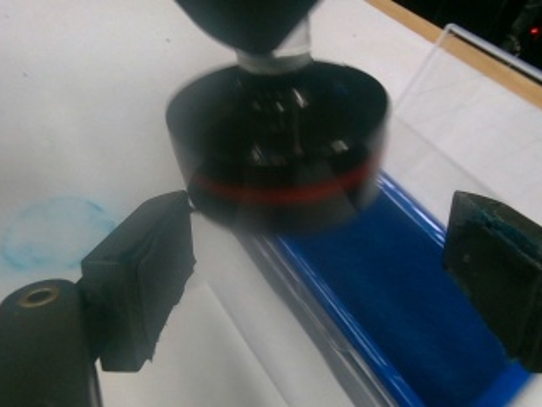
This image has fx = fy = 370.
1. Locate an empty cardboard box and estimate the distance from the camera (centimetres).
I don't see an empty cardboard box.
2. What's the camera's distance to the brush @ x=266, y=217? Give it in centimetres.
I can't find the brush in this picture.
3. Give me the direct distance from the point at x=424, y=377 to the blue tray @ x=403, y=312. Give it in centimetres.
roughly 2.6 cm
